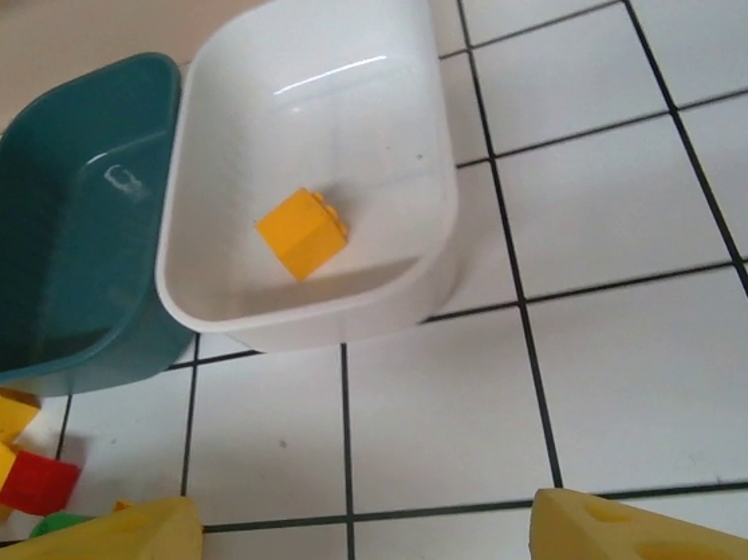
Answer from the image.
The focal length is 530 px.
Query: Is a finger opening of 1 inch too small for the yellow brick at pixel (304, 233)? True or false?
Result: true
Query: To land on the white tub at pixel (314, 94), should the yellow brick at pixel (304, 233) move up or down on screen?
Result: up
